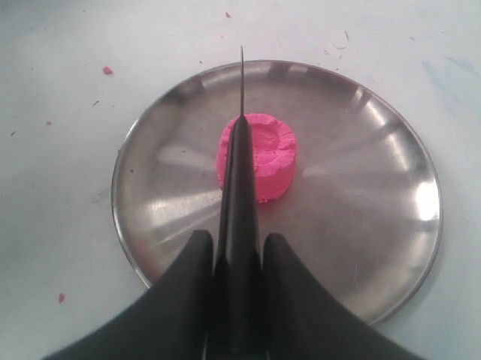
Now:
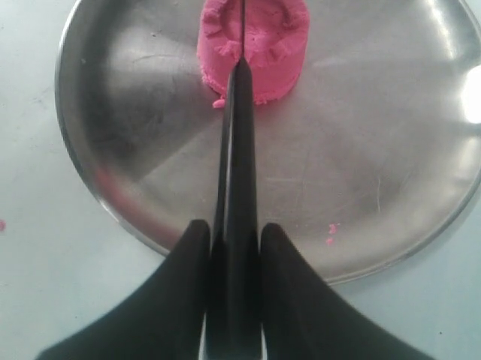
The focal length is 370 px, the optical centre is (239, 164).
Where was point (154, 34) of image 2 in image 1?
[184, 151]
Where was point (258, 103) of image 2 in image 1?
[260, 201]
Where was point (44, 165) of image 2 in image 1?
[97, 250]
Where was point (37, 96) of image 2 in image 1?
[95, 196]
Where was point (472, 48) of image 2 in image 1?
[421, 162]
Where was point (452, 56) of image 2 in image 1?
[406, 168]
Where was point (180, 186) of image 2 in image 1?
hidden
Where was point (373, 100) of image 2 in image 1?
[348, 200]
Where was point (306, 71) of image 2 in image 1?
[297, 178]
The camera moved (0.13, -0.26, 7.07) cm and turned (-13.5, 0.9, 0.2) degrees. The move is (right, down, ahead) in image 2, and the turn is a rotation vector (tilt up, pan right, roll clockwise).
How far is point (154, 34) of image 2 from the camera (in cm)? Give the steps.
Match in image 1: (184, 151)
Lens distortion: small
Without the rotation = (184, 151) rotated by (13.5, -0.9, -0.2) degrees = (176, 61)
Disparity in y = 61 − 34 = 27 px
Pixels from centre = 61 − 164 = -103 px
Depth = (focal length × move down − pixels from centre × move ahead) ÷ disparity = (370 × (-0.26) − (-103) × 7.07) ÷ 27 = (-96.2 − (-728.21)) ÷ 27 = 632.01 ÷ 27 = 23.4 cm
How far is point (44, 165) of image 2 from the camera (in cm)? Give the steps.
Match in image 1: (97, 250)
Lens distortion: small
Without the rotation = (97, 250) rotated by (13.5, -0.9, -0.2) degrees = (94, 162)
Disparity in x = 94 − 44 = 50 px
Pixels from centre = 94 − 239 = -145 px
Depth = (focal length × move right − pixels from centre × move ahead) ÷ disparity = (370 × 0.13 − (-145) × 7.07) ÷ 50 = (48.1 − (-1025.15)) ÷ 50 = 1073.25 ÷ 50 = 21.5 cm
